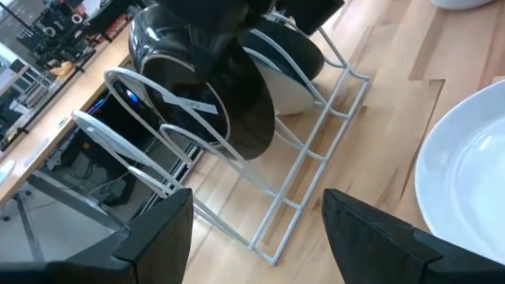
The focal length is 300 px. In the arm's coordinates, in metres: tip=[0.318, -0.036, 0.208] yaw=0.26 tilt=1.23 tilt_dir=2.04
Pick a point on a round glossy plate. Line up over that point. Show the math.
Round glossy plate: at (471, 162)
Spot straight below the gripper: below the picture
Gap right in the picture ~ 0.126 m
Gap up in the picture ~ 0.128 m
Picture right, in the arm's axes = (cos(yaw), sin(yaw)) = (cos(0.26), sin(0.26)) = (0.966, 0.257)
Picture up, in the arm's axes = (-sin(yaw), cos(yaw)) = (-0.257, 0.966)
Move = gap right * picture right + gap up * picture up = 0.126 * (0.966, 0.257) + 0.128 * (-0.257, 0.966) = (0.089, 0.156) m
Target = tip + move = (0.318, -0.036) + (0.089, 0.156) = (0.407, 0.120) m
Length of the move = sqrt(0.089**2 + 0.156**2) = 0.180 m
Lined up before moving (within 0.02 m)? 0.180 >= 0.02, so no
